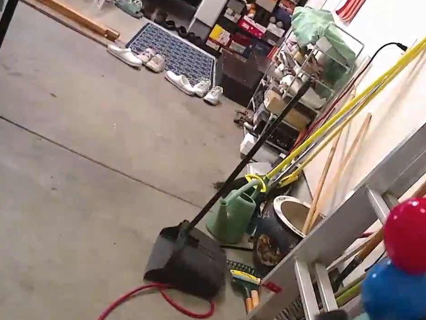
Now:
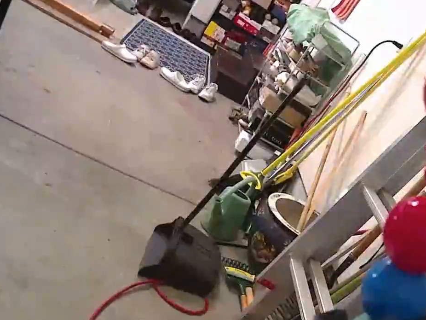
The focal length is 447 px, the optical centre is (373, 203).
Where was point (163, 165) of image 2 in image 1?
[169, 168]
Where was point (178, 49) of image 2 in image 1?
[183, 53]
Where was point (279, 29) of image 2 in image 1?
[283, 32]
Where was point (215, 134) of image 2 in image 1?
[220, 137]
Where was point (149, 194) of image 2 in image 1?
[155, 197]
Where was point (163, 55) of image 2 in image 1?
[168, 58]
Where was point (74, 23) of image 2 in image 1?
[79, 27]
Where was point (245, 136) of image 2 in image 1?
[251, 138]
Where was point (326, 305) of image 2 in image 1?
[331, 307]
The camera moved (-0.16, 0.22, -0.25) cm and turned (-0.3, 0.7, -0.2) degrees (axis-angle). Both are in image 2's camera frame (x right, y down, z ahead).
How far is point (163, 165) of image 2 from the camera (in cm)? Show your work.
Match in image 1: (169, 168)
Lens distortion: too large to triangulate
Depth ≈ 236.5 cm
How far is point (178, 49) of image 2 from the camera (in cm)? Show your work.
Match in image 1: (183, 53)
Lens distortion: too large to triangulate
Depth ≈ 413.2 cm
